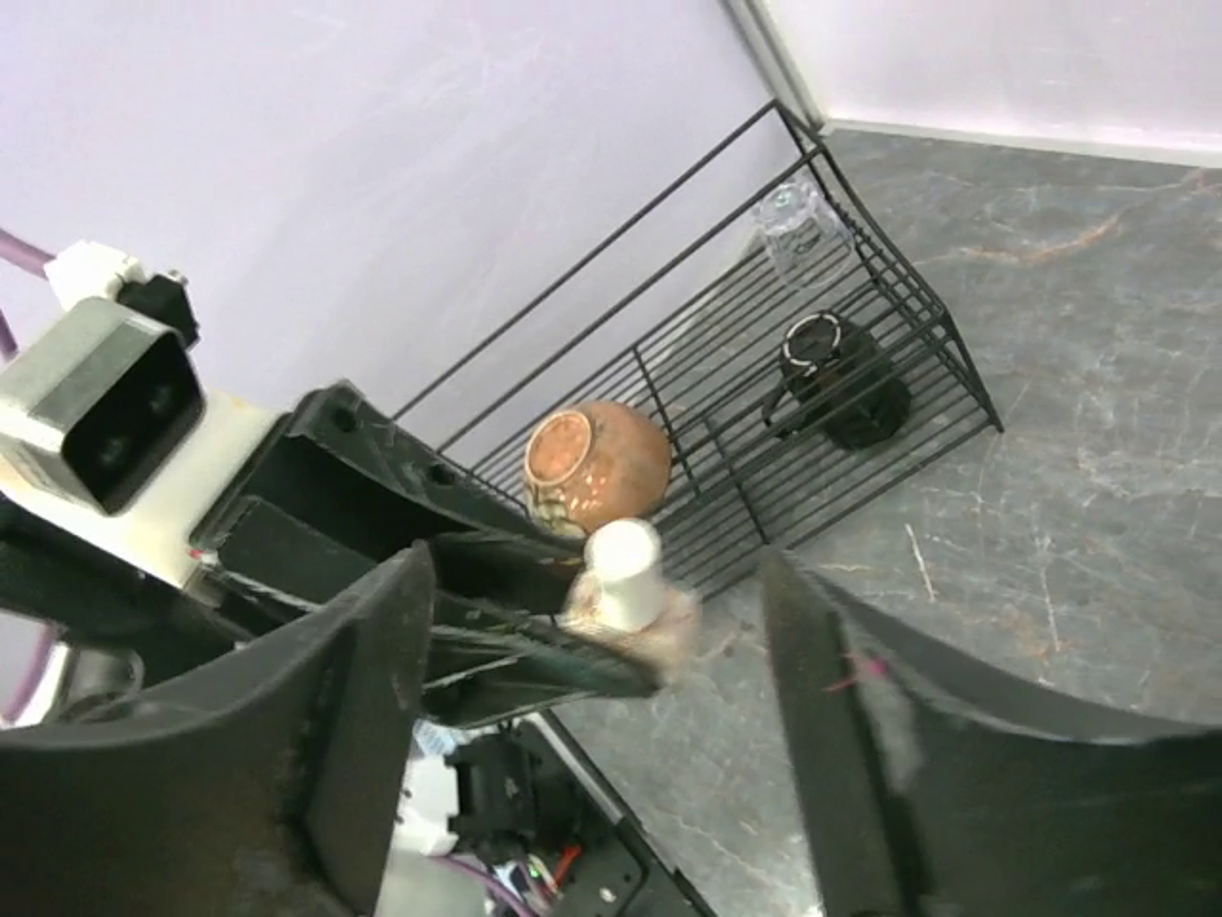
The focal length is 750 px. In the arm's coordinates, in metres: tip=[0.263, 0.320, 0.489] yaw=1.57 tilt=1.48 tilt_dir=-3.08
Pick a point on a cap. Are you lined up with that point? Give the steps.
Cap: pixel (625, 570)
Going straight down, the gripper lands at: (1030, 833)
Error right in the picture ≈ -0.010 m
Error up in the picture ≈ 0.012 m
Picture right, in the arm's axes = (cos(yaw), sin(yaw)) = (cos(1.57), sin(1.57)) = (0.001, 1.000)
Picture up, in the arm's axes = (-sin(yaw), cos(yaw)) = (-1.000, 0.001)
Move = error right × picture right + error up × picture up = -0.010 × (0.001, 1.000) + 0.012 × (-1.000, 0.001) = (-0.012, -0.010) m
Target = tip + move = (0.263, 0.320) + (-0.012, -0.010) = (0.251, 0.310) m
Length of the move = √((-0.012)² + (-0.010)²) = 0.016 m
Lined up (within 0.02 m)? 0.016 < 0.02, so yes
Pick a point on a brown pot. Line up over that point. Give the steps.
Brown pot: pixel (596, 465)
Going straight down, the gripper lands at: (1030, 833)
Error right in the picture ≈ -0.194 m
Error up in the picture ≈ 0.248 m
Picture right, in the arm's axes = (cos(yaw), sin(yaw)) = (cos(1.57), sin(1.57)) = (0.001, 1.000)
Picture up, in the arm's axes = (-sin(yaw), cos(yaw)) = (-1.000, 0.001)
Move = error right × picture right + error up × picture up = -0.194 × (0.001, 1.000) + 0.248 × (-1.000, 0.001) = (-0.248, -0.194) m
Target = tip + move = (0.263, 0.320) + (-0.248, -0.194) = (0.015, 0.126) m
Length of the move = √((-0.248)² + (-0.194)²) = 0.315 m
Lined up before the move (within 0.02 m)? 0.315 ≥ 0.02, so no
